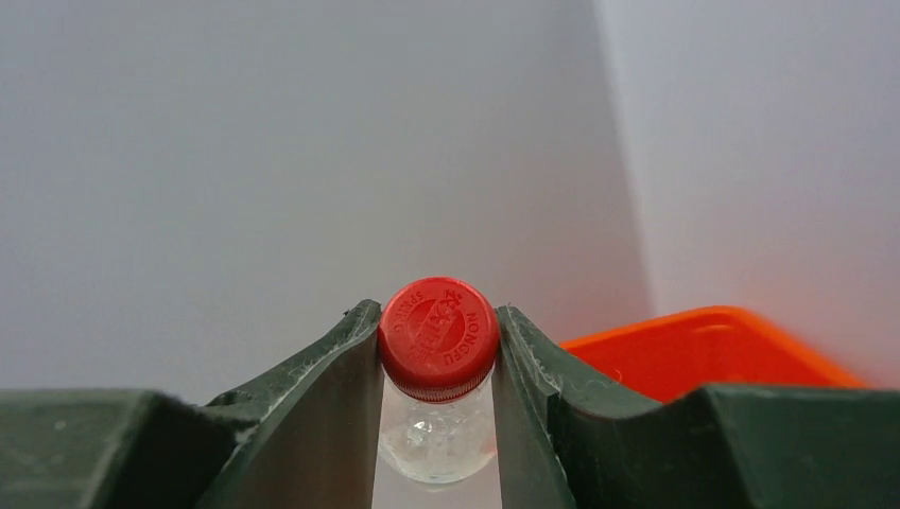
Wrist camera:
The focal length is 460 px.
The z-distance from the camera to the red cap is 0.116 m.
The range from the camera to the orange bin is 0.596 m.
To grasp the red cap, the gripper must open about 0.030 m.
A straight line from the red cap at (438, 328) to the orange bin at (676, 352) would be 0.578 m long.
